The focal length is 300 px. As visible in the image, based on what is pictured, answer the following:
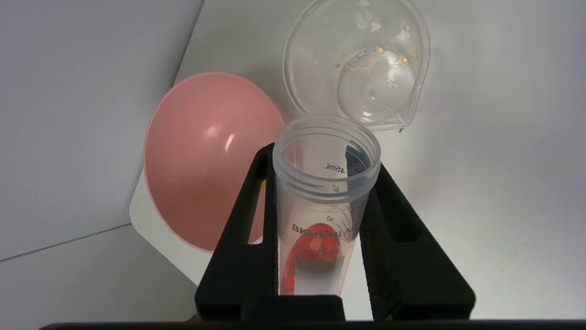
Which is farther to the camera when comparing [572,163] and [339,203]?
[572,163]

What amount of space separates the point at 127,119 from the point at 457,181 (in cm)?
33.2

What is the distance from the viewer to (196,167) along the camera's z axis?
0.306 m

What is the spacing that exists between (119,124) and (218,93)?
13.1cm

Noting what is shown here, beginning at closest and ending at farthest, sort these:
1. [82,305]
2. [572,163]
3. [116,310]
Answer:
[572,163]
[82,305]
[116,310]

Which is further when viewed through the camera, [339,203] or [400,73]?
[400,73]

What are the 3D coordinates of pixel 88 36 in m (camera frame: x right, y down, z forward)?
(-0.170, -0.106, 0.246)

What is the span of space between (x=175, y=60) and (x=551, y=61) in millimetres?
345

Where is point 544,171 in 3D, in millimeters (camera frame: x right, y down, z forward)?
(189, 7, 217)

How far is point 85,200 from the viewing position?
1.085 ft

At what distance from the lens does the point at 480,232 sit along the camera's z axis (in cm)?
23.7

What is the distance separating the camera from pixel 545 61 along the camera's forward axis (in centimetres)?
21.2

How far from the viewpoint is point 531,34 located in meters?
0.214

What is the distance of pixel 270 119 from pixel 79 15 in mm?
175

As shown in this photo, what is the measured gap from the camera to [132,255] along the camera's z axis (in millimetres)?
453

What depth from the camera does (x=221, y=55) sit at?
0.320 m

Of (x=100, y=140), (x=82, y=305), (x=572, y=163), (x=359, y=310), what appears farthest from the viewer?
(x=82, y=305)

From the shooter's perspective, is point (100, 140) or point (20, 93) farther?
point (100, 140)

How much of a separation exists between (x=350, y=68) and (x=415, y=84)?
0.058 metres

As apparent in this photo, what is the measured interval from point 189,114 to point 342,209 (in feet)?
0.754

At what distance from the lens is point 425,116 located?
0.248 meters

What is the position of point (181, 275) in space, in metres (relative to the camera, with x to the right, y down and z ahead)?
(-0.235, 0.243, 0.637)

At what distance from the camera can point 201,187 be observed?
0.304m
